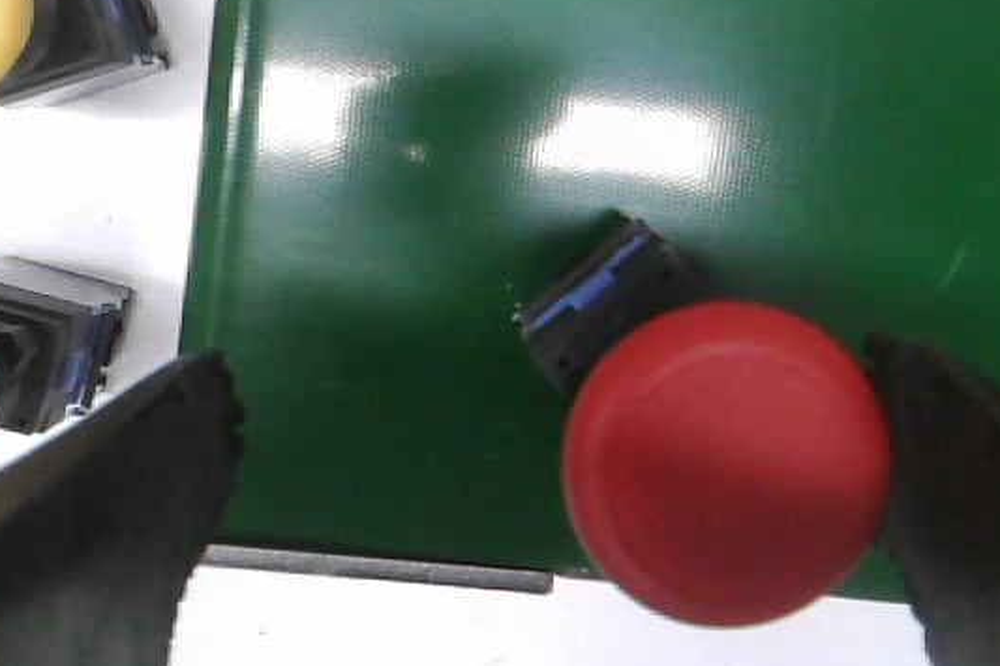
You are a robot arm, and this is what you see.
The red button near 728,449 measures 3.8 cm across.
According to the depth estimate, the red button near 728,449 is 10.8 cm from the camera.
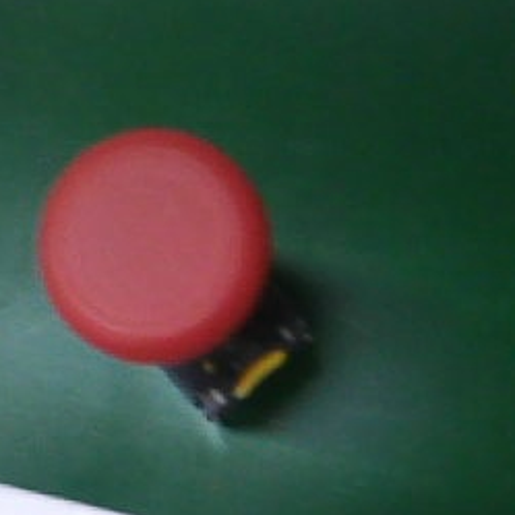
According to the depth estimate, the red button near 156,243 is 16.5 cm from the camera.
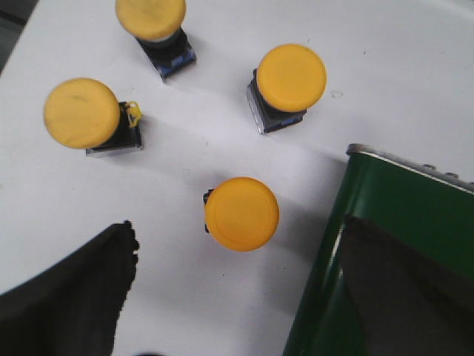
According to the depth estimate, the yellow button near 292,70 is 19.7 cm from the camera.
